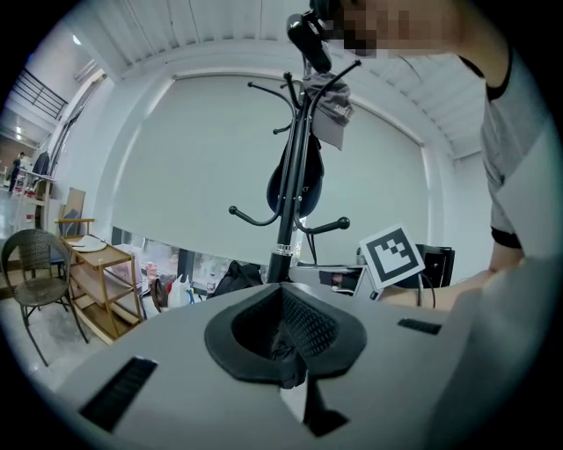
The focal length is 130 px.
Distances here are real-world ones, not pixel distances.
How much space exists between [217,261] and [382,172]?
1.879 metres

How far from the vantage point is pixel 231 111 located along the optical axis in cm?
94.4

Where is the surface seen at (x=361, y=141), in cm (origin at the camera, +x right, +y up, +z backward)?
(82.6, 82.9, -110.8)

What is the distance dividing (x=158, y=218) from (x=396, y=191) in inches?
87.23

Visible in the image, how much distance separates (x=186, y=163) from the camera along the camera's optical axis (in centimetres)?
86.8

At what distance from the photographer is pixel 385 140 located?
1.171m

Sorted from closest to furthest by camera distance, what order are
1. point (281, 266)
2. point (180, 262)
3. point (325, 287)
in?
point (325, 287)
point (281, 266)
point (180, 262)

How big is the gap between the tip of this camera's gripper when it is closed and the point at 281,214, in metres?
0.216

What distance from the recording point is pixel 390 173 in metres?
1.136

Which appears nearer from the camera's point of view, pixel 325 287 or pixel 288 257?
pixel 325 287

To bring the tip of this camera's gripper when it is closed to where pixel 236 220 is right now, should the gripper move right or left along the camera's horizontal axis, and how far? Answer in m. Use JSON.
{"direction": "left", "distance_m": 0.322}

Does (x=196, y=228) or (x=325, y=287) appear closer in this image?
(x=325, y=287)

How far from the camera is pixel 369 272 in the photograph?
0.448ft

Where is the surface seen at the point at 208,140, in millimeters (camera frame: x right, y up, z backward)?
(-586, 669, -903)

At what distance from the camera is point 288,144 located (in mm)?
325

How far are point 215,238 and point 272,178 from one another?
0.735m

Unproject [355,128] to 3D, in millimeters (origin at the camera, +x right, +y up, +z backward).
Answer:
(781, 978, -1110)

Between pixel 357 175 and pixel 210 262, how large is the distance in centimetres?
161.7

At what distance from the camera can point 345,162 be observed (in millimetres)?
1055

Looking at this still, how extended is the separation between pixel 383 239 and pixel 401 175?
5.646 feet

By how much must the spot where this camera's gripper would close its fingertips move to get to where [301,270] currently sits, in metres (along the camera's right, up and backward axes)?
(0.024, -0.023, -0.093)

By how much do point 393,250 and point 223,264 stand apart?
130.1cm

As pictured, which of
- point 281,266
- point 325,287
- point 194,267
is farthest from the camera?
point 194,267

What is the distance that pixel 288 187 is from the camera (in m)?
0.307

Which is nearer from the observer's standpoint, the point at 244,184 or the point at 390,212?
the point at 244,184

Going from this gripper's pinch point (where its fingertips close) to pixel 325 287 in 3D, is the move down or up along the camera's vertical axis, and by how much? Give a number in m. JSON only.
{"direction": "down", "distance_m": 0.042}

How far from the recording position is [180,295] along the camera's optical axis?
24.96 inches
